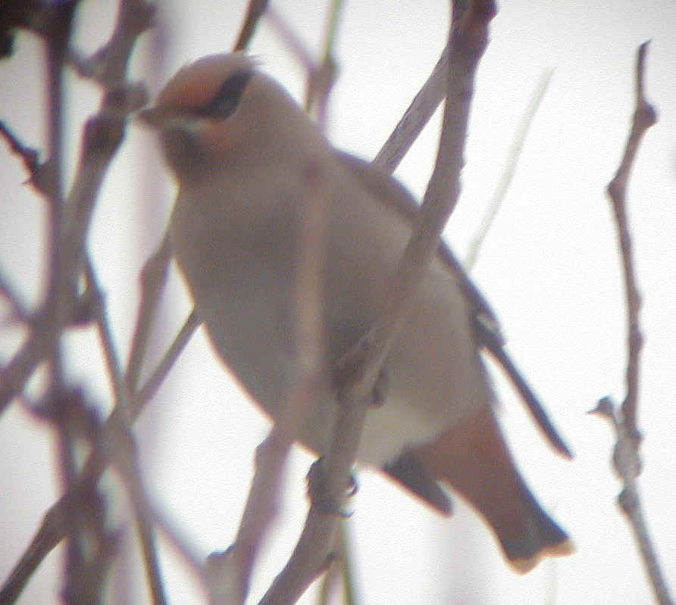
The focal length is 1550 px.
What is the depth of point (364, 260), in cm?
40.2
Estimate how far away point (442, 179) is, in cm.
30.3
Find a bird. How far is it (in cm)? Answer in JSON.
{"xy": [362, 250], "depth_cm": 40.3}
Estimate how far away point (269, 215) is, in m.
0.403
